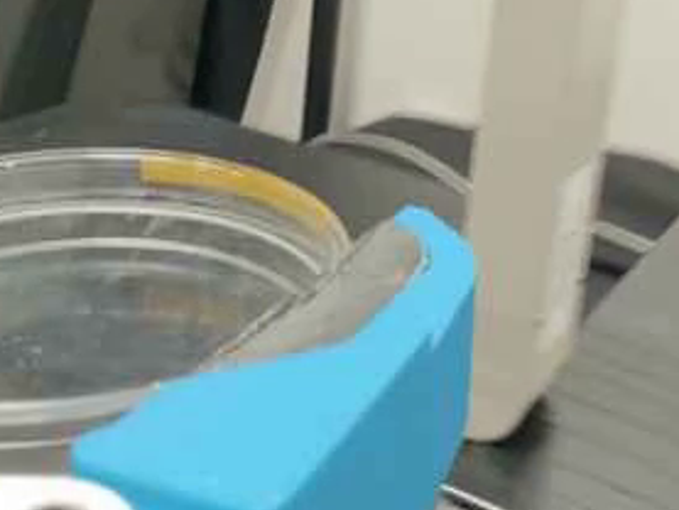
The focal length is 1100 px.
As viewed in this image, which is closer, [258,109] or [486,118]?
[486,118]

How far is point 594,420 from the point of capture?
34.5 cm

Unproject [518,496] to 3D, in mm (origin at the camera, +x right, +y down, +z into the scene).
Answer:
(48, 64, 303)

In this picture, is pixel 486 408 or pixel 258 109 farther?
pixel 258 109

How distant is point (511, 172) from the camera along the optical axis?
275 millimetres

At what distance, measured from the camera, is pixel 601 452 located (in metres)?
0.328

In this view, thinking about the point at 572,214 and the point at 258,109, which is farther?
the point at 258,109

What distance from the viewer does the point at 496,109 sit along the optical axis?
27.0 cm

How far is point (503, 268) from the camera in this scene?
0.940 ft

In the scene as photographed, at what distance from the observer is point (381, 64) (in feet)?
4.149

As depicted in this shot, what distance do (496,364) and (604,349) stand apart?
104 mm

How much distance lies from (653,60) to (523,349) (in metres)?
0.837

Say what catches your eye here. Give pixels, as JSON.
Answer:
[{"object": "petri dish", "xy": [40, 319]}]

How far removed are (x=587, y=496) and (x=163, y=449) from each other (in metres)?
0.247

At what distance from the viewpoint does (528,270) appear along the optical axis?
0.286 m

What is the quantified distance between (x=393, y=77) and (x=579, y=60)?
3.313 ft

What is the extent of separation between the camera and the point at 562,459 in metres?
0.323

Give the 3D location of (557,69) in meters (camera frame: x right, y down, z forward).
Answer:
(0.052, -0.044, 0.261)
